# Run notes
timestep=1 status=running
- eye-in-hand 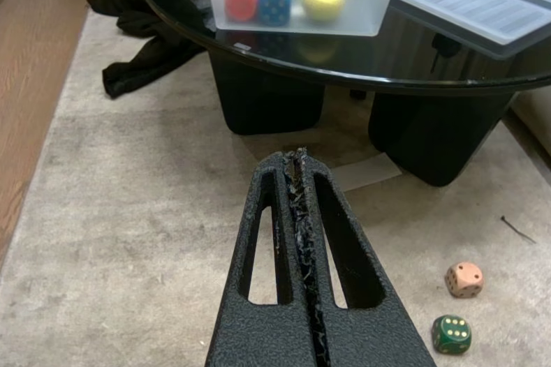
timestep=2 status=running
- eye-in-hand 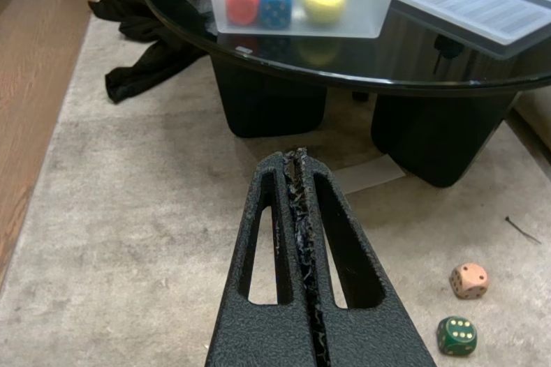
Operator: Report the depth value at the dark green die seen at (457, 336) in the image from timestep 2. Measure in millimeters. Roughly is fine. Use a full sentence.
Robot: The depth of the dark green die seen at (457, 336) in the image from timestep 2 is 713 mm.
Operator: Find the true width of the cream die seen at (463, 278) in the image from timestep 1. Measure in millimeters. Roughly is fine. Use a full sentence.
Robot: The span of the cream die seen at (463, 278) in the image from timestep 1 from edge to edge is 65 mm.
